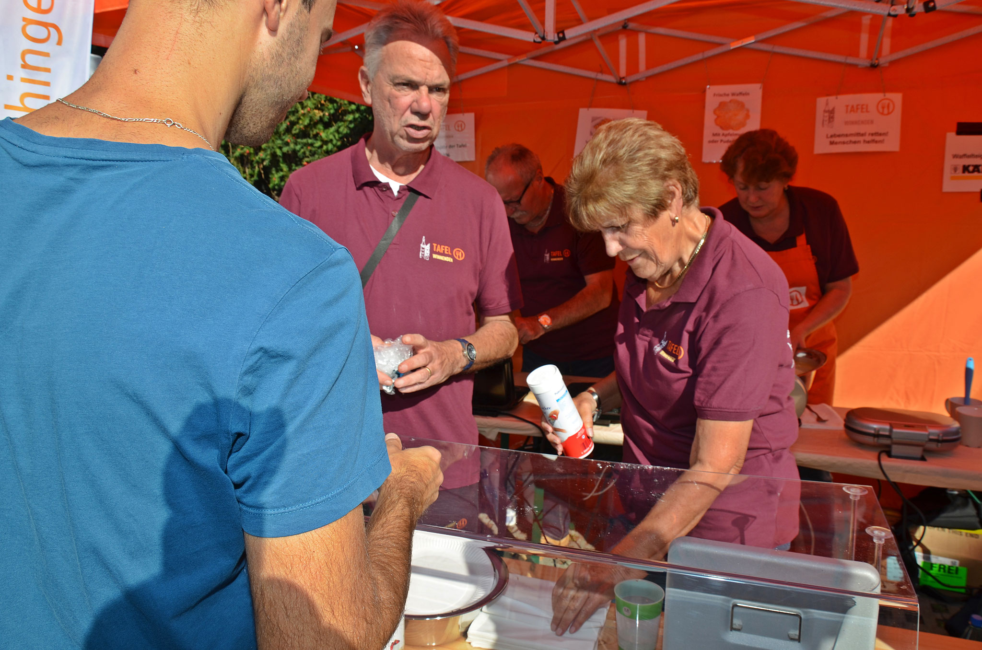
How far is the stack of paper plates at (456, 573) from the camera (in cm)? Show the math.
Edges: (410, 575), (498, 575)
True span across the view ≈ 17.3 cm
Apparent span = 498 - 410 = 88 px
Focal length ≈ 650 px
Depth = focal length × true span / apparent span = 650 × 17.3 / 88 = 127.8 cm
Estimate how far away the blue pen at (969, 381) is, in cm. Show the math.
Edges: (970, 357), (966, 405)
True span across the view ≈ 22.1 cm
Apparent span = √((970 - 966)² + (405 - 357)²) = 48 px
Depth = focal length × true span / apparent span = 650 × 22.1 / 48 = 299.3 cm
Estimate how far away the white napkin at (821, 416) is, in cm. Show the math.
Edges: (800, 418), (843, 419)
True span across the view ≈ 22.7 cm
Apparent span = √((843 - 800)² + (419 - 418)²) = 43 px
Depth = focal length × true span / apparent span = 650 × 22.7 / 43 = 343.1 cm
